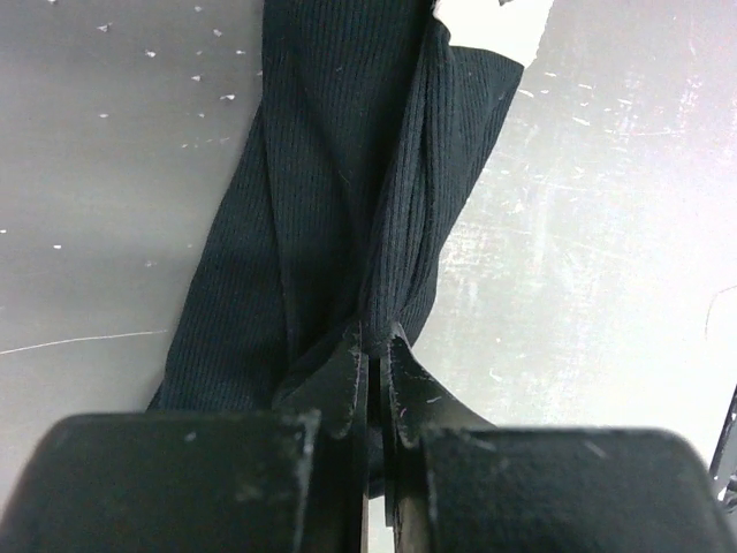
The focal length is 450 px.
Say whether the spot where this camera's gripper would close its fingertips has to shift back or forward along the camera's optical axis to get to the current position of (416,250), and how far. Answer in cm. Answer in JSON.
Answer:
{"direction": "back", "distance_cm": 1.8}

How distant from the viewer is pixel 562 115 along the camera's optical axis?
0.570 feet

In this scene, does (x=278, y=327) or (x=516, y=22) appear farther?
(x=278, y=327)

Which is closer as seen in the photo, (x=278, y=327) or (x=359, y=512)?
(x=359, y=512)

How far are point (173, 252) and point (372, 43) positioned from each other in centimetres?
9.7

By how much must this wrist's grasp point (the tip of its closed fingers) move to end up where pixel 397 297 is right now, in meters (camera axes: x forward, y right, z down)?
(-0.021, 0.006, -0.013)

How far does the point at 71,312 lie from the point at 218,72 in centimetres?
9.8

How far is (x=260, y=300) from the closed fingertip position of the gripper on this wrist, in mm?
46

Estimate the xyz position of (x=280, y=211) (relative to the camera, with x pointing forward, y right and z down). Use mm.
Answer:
(156, -33, -23)

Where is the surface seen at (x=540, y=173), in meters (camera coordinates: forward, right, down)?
(0.177, 0.066, -0.041)

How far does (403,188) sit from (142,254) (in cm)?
9.7

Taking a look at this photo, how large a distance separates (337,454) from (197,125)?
140mm

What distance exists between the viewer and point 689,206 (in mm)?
192

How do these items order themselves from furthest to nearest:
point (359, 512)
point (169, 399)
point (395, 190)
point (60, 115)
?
point (169, 399), point (60, 115), point (395, 190), point (359, 512)

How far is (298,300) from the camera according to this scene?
0.16 metres

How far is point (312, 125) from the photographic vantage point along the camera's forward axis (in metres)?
0.15

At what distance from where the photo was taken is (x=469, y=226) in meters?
0.18

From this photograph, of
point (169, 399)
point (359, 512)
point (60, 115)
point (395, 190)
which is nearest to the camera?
point (359, 512)

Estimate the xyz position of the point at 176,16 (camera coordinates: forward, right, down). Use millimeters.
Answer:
(144, -64, -84)

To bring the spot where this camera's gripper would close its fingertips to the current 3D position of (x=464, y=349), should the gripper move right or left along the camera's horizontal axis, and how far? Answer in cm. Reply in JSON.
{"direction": "right", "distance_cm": 3.7}

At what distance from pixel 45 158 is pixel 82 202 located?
0.02 metres

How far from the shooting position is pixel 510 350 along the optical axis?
19.2 cm

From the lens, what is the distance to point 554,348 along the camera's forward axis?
196 millimetres

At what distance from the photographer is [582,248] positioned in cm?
18.8

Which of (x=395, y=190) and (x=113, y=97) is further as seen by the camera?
(x=113, y=97)

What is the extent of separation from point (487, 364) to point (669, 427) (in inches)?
4.15

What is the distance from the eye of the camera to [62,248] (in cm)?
15.3
